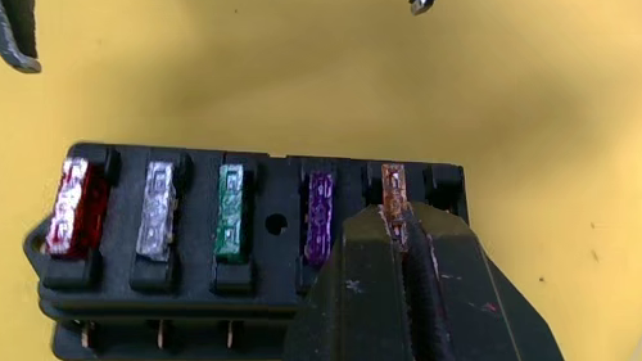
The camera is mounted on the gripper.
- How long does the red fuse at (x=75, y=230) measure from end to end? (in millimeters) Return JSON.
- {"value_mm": 20}
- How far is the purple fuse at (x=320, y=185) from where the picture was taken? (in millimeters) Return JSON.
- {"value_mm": 119}
